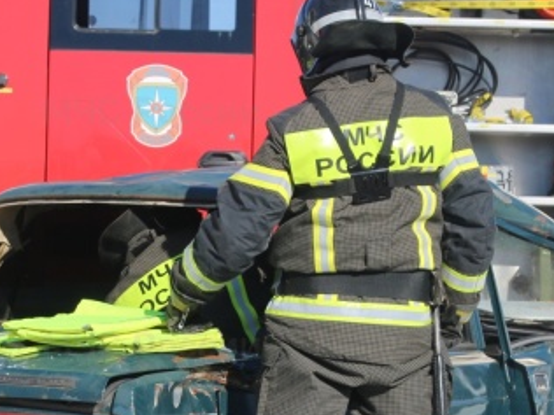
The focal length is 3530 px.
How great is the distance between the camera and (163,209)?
11240 mm

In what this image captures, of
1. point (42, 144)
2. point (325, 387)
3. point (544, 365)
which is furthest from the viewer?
point (42, 144)

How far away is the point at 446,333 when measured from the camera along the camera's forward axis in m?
9.91

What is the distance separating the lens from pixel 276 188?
9350 mm

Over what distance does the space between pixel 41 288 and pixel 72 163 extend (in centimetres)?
889

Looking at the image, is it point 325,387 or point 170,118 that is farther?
point 170,118

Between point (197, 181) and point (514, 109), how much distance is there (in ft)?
36.1

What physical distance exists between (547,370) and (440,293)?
1.74 m

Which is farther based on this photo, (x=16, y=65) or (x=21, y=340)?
(x=16, y=65)

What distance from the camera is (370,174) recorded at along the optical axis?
30.7 feet

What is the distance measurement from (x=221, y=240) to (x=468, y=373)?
1.35m

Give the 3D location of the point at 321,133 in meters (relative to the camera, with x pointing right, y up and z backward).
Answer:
(0.12, 0.19, -9.37)

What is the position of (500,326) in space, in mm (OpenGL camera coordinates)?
(697, -372, -11037)

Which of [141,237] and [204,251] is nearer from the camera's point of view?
[204,251]

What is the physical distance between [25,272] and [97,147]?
8.91m

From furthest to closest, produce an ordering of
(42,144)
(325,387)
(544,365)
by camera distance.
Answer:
(42,144)
(544,365)
(325,387)

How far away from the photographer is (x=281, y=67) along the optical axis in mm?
20874

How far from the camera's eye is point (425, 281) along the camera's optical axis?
31.1 feet

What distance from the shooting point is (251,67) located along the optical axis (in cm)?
2082

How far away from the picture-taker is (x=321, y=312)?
927 cm

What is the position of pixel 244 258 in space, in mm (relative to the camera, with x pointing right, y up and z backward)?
(-86, -135, -9390)

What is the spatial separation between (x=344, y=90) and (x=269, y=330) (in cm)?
68

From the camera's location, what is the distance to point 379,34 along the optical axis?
9631mm
